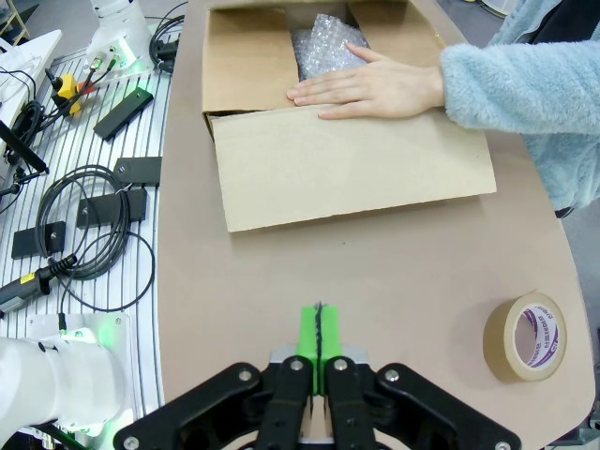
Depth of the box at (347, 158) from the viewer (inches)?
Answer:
14.0in
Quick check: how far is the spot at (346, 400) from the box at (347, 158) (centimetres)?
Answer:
30.1cm
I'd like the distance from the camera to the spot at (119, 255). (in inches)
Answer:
21.3in
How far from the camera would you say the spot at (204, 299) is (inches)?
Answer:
14.8in
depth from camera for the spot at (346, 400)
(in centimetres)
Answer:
8.7cm
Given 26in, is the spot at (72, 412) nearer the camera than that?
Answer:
Yes
